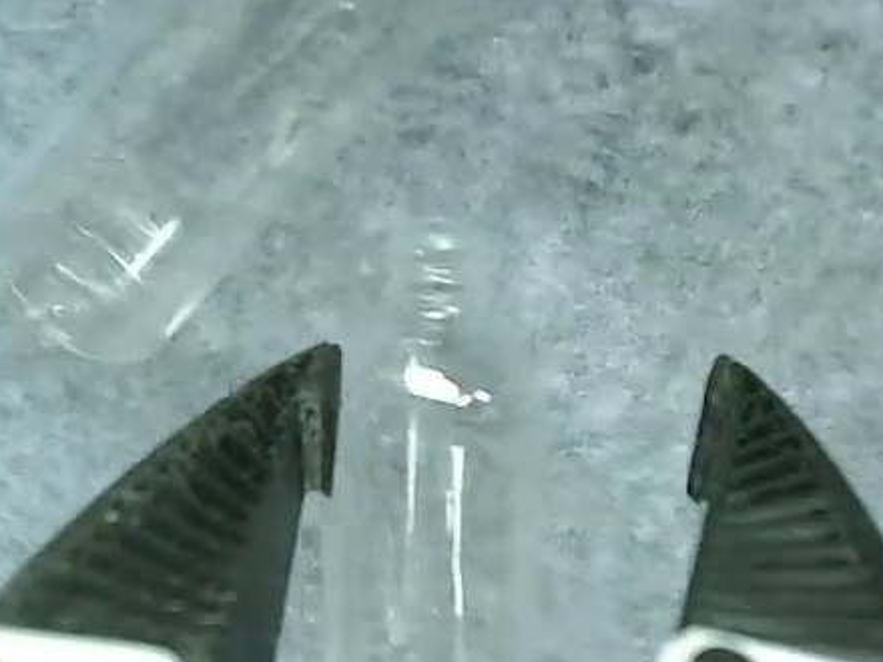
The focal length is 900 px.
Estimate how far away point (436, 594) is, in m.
0.197
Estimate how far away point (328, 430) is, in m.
0.111
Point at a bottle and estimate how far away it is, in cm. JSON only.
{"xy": [141, 209], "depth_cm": 19.1}
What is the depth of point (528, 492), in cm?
19.0
